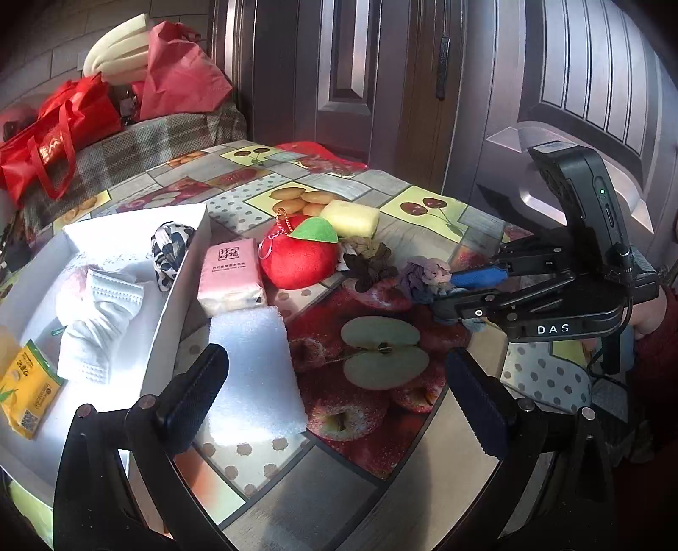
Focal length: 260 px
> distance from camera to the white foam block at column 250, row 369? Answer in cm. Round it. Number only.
14
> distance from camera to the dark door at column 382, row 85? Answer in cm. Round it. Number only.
56
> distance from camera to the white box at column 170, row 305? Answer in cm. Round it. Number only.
15
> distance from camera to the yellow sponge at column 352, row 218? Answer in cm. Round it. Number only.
26
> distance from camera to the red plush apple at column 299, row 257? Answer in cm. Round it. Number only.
19
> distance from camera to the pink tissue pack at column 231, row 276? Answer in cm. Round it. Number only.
19
